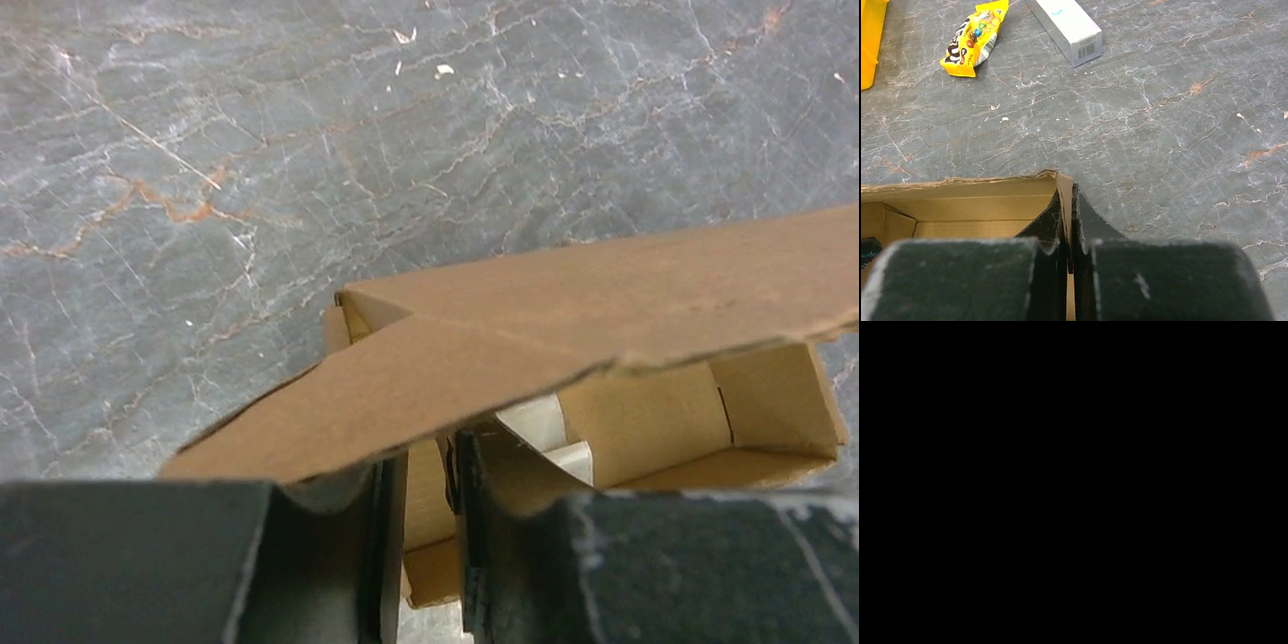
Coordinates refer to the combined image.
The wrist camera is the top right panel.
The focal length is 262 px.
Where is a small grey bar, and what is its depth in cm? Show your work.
Position in the image: (1067, 26)
Opposite edges: (1050, 36), (1085, 11)
Apparent size = √((1085 − 1050)² + (36 − 11)²) = 43 px
Real size ≈ 5.6 cm
Distance = focal length × real size ÷ apparent size = 262 × 5.6 ÷ 43 = 34.1 cm
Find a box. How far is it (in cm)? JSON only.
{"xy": [960, 200], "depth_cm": 23.0}
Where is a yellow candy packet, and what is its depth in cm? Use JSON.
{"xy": [974, 37], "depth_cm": 35.2}
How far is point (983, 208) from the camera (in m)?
0.24
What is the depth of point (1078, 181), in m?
0.27
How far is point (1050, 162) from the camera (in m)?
0.28
